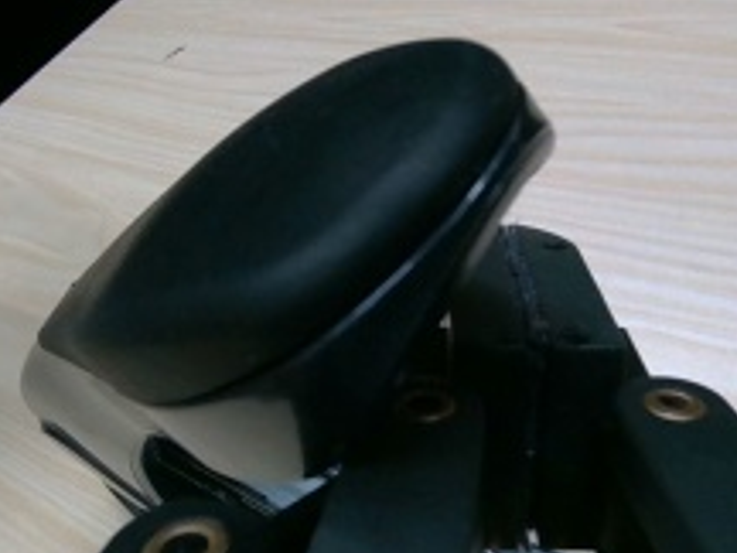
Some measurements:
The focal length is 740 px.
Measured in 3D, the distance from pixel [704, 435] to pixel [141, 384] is two inches.
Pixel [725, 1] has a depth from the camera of thirteen inches.
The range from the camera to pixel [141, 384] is three inches.
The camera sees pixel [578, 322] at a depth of three inches.
